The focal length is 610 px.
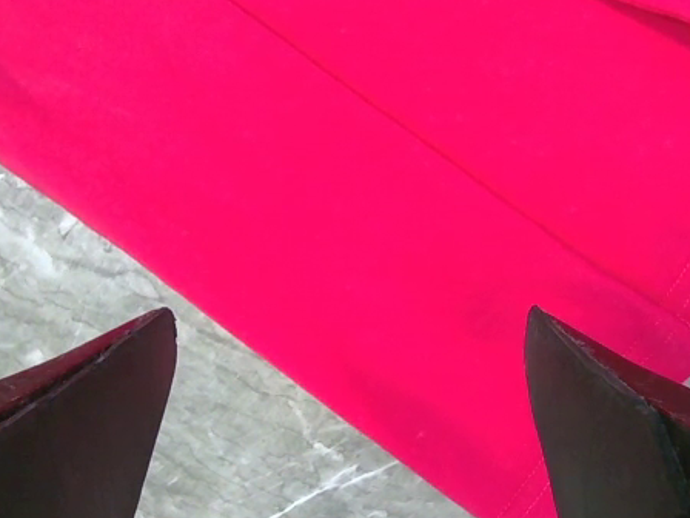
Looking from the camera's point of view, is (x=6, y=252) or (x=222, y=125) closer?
(x=222, y=125)

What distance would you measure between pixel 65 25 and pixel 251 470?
0.202 metres

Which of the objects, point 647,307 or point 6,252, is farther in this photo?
point 6,252

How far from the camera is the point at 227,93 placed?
241 mm

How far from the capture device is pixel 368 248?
0.239m

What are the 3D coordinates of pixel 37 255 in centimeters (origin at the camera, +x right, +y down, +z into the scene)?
(-13.5, -0.2, 27.1)

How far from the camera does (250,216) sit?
0.246 meters

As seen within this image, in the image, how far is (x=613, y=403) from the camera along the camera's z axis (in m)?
0.093

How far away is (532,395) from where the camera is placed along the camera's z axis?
0.141m

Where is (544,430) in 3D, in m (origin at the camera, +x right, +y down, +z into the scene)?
(0.044, 0.038, 0.132)

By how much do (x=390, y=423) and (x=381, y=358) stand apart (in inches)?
1.05

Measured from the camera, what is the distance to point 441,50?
0.740 feet

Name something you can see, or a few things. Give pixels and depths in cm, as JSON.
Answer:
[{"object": "t-shirt", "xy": [402, 116], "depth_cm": 23.1}]

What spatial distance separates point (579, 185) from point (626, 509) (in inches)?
6.10

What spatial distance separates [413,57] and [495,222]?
0.070 m

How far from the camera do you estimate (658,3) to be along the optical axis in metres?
0.198

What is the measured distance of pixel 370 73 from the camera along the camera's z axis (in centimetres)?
23.1

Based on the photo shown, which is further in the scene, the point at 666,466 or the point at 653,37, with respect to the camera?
the point at 653,37
